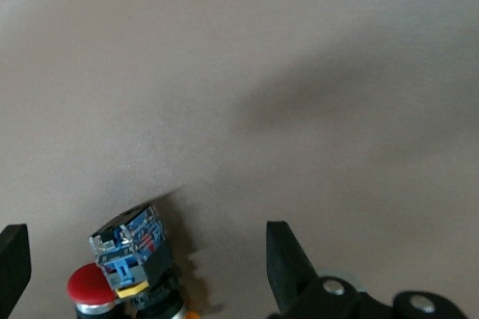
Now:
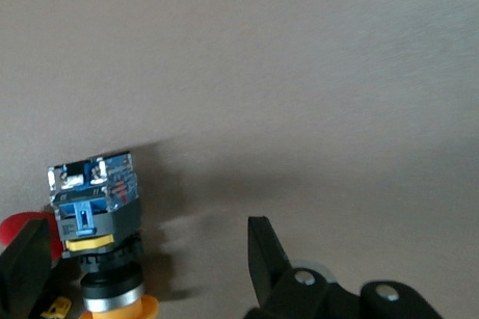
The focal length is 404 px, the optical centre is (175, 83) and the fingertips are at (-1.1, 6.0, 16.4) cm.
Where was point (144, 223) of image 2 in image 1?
[175, 256]
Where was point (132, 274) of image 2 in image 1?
[173, 303]
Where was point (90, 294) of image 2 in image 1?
out of view
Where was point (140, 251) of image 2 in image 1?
[175, 284]
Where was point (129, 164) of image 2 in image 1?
[151, 215]
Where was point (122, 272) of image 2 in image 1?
[164, 303]
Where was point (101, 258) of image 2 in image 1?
[144, 298]
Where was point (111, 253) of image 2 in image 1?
[151, 292]
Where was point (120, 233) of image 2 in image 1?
[153, 277]
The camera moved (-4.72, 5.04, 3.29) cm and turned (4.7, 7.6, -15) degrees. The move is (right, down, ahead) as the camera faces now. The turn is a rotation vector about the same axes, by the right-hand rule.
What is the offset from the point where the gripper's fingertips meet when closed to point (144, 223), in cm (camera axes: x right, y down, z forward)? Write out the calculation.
In image 1: (175, 256)
Lens distortion: small
With the camera's turn undone = (175, 256) rotated by (-4.7, -7.6, 15) degrees = (69, 286)
Parallax in x = 69 - 144 = -75 px
Pixels from centre = 69 - 175 = -106 px
Depth = (focal length × move right - pixels from centre × move ahead) / parallax = (404 × (-4.72) - (-106) × 3.29) / (-75) = (-1906.88 - (-348.74)) / (-75) = -1558.14 / (-75) = 20.8 cm
Right of the camera = (x - centre x) × depth / focal length = (144 - 175) × 20.8 / 404 = -1.6 cm
Down from the camera = (y - centre y) × depth / focal length = (223 - 83) × 20.8 / 404 = 7.2 cm
Offset = (right, down, depth) - fingertips = (-1.6, 7.2, 20.8) - (-1.1, 6.0, 16.4) = (-0.5, 1.2, 4.4) cm
Between the fingers? no
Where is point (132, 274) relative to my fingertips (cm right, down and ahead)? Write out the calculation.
In image 1: (173, 303)
Lens distortion: small
With the camera's turn undone = (173, 303) rotated by (-4.7, -7.6, 15) degrees = (52, 337)
Parallax in x = 52 - 132 = -80 px
Pixels from centre = 52 - 175 = -123 px
Depth = (focal length × move right - pixels from centre × move ahead) / parallax = (404 × (-4.72) - (-123) × 3.29) / (-80) = (-1906.88 - (-404.67)) / (-80) = -1502.21 / (-80) = 18.8 cm
Right of the camera = (x - centre x) × depth / focal length = (132 - 175) × 18.8 / 404 = -2.0 cm
Down from the camera = (y - centre y) × depth / focal length = (274 - 83) × 18.8 / 404 = 8.9 cm
Offset = (right, down, depth) - fingertips = (-2.0, 8.9, 18.8) - (-1.1, 6.0, 16.4) = (-0.9, 2.9, 2.4) cm
Between the fingers? no
